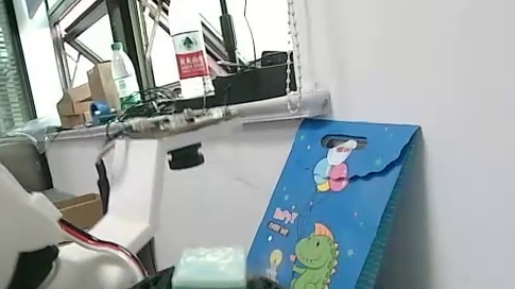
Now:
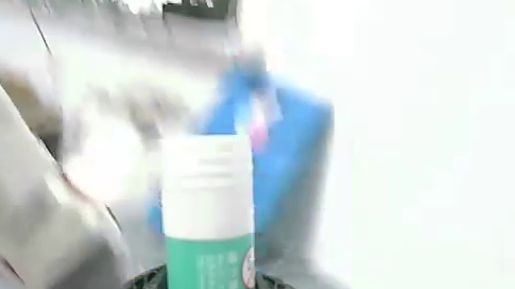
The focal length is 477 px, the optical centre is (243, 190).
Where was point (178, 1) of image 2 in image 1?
[229, 75]
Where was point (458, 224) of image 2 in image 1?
out of view
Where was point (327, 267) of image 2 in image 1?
out of view
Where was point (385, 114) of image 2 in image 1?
[484, 116]
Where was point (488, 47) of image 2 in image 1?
out of view
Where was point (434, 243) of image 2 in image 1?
out of view
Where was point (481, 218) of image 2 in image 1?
out of view
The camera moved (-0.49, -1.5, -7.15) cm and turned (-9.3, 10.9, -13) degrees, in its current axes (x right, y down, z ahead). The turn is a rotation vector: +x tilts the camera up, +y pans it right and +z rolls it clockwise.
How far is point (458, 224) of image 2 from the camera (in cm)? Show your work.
In image 1: out of view, so can't triangulate
Depth by eye ≈ 51.8 cm
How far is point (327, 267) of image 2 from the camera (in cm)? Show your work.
In image 1: out of view, so can't triangulate
Depth by eye ≈ 66.5 cm
